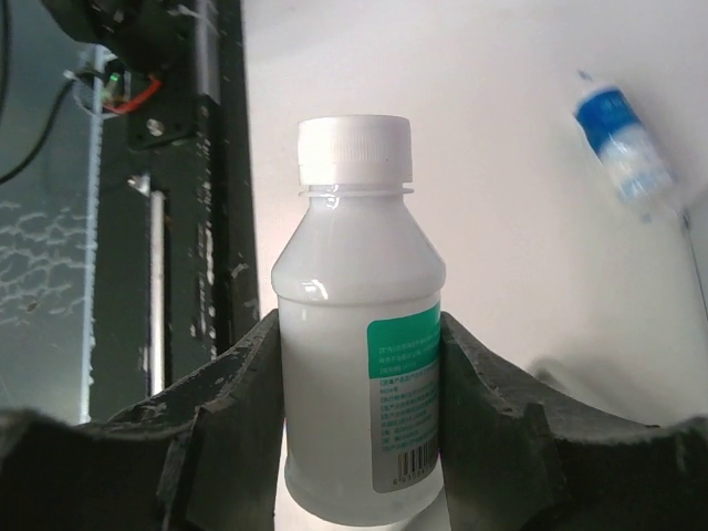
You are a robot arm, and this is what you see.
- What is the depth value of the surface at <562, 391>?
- 30.0cm
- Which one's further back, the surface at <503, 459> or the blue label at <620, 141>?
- the blue label at <620, 141>
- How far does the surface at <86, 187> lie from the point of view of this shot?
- 45.7cm
